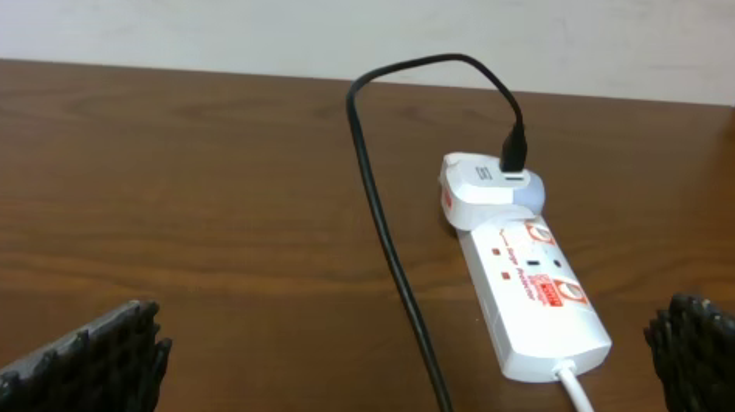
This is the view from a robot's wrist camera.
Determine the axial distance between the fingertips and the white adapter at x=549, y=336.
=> 0.145m
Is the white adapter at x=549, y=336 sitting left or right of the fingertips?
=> right
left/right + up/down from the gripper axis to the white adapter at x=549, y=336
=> right 0.086m, down 0.134m
